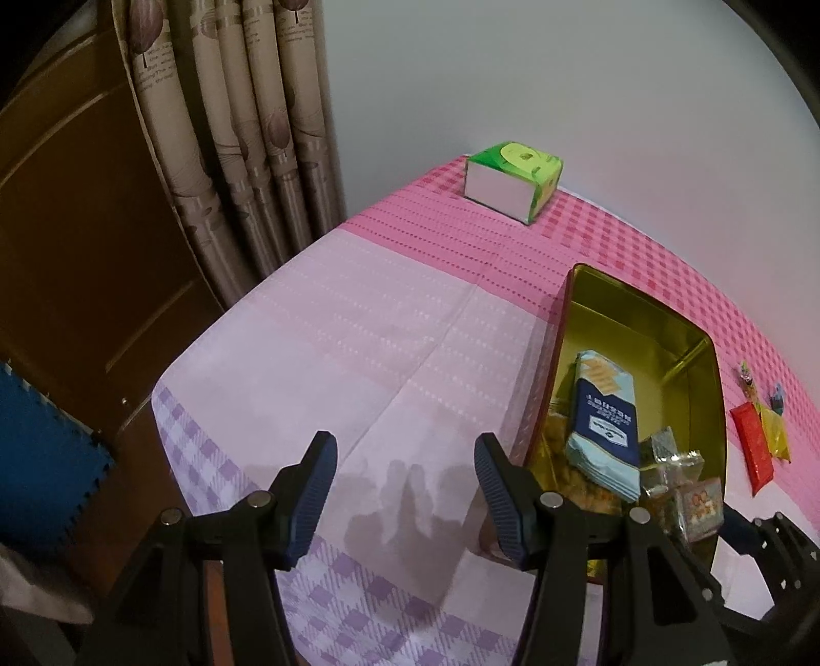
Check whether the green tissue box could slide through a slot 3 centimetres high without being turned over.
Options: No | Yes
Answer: No
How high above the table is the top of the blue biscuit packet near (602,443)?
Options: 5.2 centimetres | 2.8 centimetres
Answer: 5.2 centimetres
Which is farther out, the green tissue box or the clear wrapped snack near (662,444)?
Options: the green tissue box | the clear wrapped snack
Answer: the green tissue box
